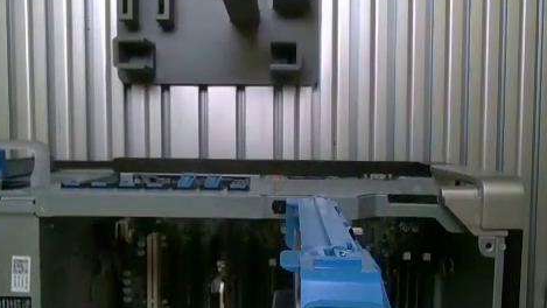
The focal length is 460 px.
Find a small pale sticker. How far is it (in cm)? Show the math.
Location: (21, 263)
Endpoints: (20, 257), (20, 292)
Apparent span = 292 - 257 = 35 px
Real span ≈ 2.5 cm
Depth = focal length * real span / apparent span = 460 * 2.5 / 35 = 32.9 cm
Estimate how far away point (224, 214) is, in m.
0.320
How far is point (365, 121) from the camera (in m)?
0.491
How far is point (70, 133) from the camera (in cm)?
47.7
